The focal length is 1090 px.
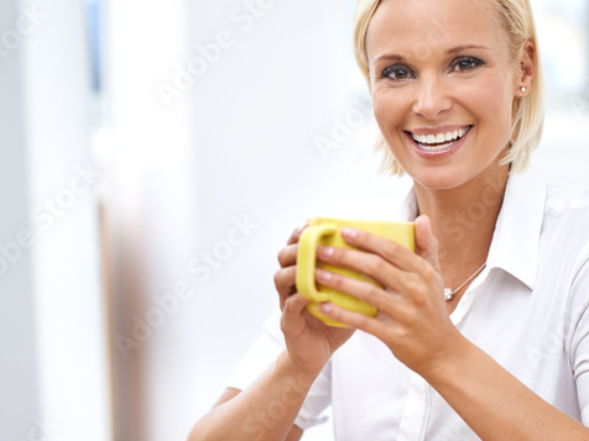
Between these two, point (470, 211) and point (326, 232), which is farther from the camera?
point (470, 211)

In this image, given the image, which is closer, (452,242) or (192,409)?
(452,242)

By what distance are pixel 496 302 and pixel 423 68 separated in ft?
1.01

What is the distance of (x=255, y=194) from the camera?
291 centimetres

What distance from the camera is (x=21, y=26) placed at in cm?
63

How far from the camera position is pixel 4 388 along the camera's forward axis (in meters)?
0.67

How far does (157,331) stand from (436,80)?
1807 mm

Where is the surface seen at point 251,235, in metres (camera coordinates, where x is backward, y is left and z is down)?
(-2.92, 0.11, 0.04)

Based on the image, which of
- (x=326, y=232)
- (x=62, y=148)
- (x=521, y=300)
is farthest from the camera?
(x=521, y=300)

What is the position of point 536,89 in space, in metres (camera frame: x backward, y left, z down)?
(-1.51, -0.33, -0.18)

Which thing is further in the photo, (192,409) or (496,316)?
(192,409)

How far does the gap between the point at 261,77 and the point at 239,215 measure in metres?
0.37

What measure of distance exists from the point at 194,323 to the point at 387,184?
68cm

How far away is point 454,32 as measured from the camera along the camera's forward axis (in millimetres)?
1354

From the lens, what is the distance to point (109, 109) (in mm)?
3197

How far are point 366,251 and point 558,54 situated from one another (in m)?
3.25

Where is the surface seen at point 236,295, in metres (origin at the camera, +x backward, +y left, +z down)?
(-2.92, 0.15, 0.20)

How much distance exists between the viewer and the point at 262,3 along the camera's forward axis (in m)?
2.89

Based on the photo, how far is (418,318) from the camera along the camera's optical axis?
1000 millimetres

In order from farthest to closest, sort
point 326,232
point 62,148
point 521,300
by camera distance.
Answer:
point 521,300, point 326,232, point 62,148

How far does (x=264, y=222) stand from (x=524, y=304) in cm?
165

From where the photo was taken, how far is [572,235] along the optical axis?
4.38 ft

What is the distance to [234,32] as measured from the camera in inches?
113
